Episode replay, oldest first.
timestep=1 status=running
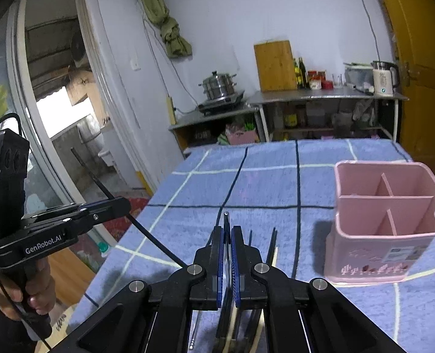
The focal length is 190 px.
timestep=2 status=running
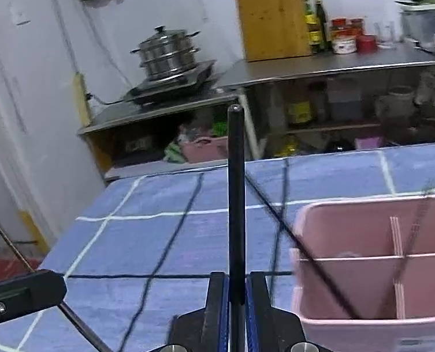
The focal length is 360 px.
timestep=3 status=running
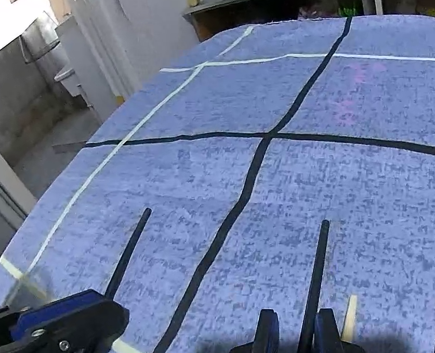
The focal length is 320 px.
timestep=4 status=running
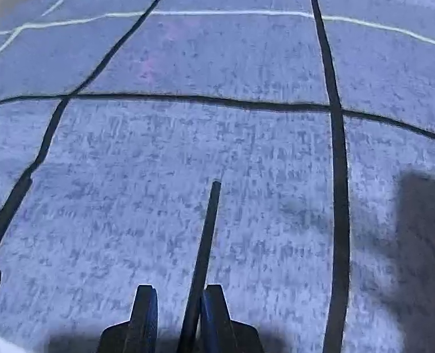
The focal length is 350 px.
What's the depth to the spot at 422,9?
about 31.0 cm

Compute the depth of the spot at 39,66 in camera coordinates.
about 26.3 cm

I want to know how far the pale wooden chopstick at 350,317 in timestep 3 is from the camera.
about 10.7 cm

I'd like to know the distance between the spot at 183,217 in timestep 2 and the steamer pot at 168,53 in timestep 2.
about 103.0 cm

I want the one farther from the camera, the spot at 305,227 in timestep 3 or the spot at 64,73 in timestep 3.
the spot at 64,73 in timestep 3

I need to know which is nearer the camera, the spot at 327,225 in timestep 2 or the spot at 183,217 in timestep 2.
the spot at 327,225 in timestep 2

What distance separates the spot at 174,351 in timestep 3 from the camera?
about 12.7 cm

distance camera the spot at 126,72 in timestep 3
about 115.8 cm

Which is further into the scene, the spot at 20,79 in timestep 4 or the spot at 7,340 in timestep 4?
the spot at 20,79 in timestep 4

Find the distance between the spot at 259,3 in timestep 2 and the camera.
about 147.8 cm

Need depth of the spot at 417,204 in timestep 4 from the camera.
about 14.4 cm

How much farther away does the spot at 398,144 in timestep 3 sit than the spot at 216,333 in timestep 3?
about 3.7 cm

